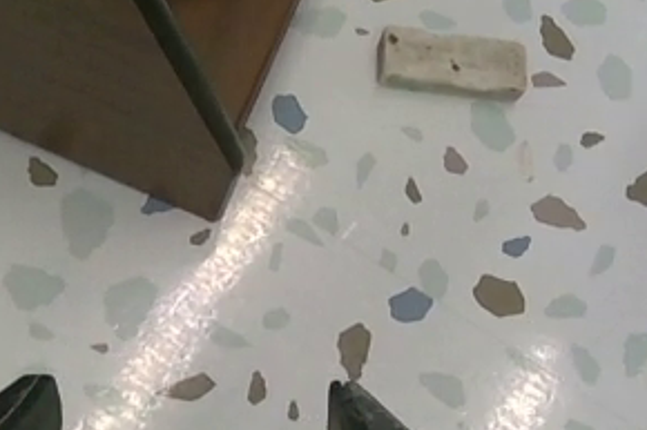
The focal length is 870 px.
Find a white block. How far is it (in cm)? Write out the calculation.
Position in the image: (480, 67)
Edges: (381, 55), (525, 71)
Size in pixels = sqrt((525 - 381)^2 + (71 - 55)^2) = 145 px
True size: about 5.5 cm
Depth = focal length * true size / size in pixels = 870 * 5.5 / 145 = 33.0 cm
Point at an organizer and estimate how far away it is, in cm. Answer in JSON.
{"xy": [99, 14], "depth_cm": 20.4}
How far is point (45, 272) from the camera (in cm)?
28.7
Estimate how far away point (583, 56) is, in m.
0.341
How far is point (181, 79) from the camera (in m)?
0.219
